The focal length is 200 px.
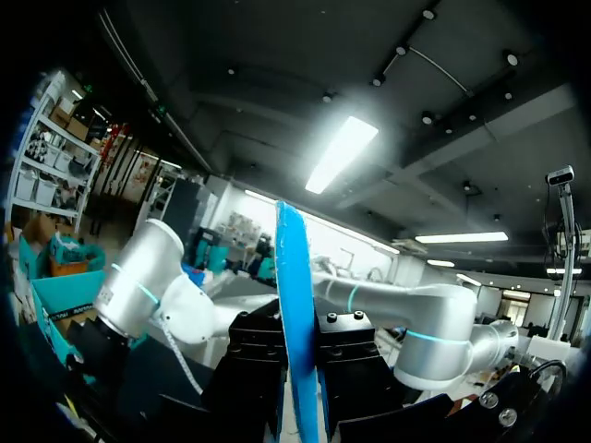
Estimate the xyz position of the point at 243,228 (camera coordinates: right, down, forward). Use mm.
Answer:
(-1443, 31, 4733)

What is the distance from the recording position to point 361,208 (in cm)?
455.4

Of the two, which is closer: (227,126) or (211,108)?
(211,108)

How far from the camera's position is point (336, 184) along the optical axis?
3.852 m

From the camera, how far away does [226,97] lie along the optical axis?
2.182 metres

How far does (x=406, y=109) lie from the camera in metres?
1.600

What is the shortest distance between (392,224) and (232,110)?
14.272ft

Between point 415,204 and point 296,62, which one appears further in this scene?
point 415,204

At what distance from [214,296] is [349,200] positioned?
319.8 cm

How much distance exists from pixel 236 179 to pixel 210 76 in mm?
2849

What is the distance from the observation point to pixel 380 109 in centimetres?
179.2

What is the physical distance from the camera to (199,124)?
2.987 m

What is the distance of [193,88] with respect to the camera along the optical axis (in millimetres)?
2151

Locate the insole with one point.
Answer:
(297, 313)

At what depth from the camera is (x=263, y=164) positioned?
4324mm

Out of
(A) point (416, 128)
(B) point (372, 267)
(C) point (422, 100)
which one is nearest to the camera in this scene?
(C) point (422, 100)

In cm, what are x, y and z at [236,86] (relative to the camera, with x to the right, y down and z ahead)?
(-94.5, -207.1, 220.5)

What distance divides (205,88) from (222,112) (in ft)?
2.285
